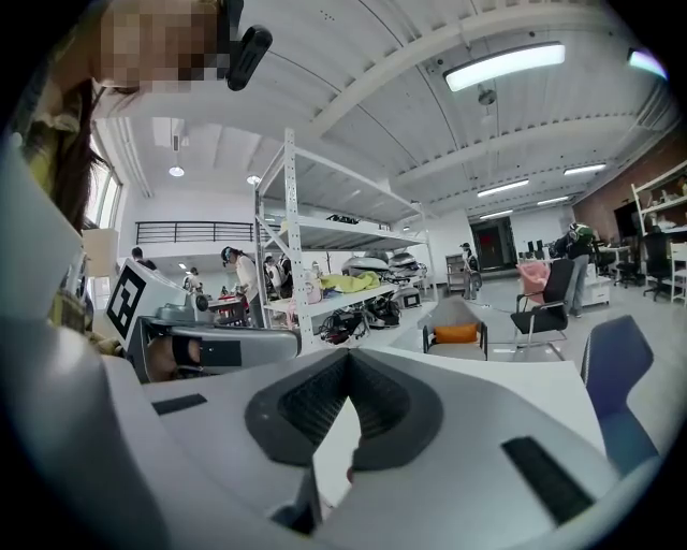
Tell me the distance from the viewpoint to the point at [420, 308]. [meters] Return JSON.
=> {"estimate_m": 1.836}
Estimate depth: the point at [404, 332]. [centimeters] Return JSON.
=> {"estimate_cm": 127.1}
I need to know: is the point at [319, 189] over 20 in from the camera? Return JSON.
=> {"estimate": true}
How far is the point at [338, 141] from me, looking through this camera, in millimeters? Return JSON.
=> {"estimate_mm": 1811}
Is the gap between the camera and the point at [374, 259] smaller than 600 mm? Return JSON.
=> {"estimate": false}
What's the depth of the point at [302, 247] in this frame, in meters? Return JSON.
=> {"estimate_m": 1.384}
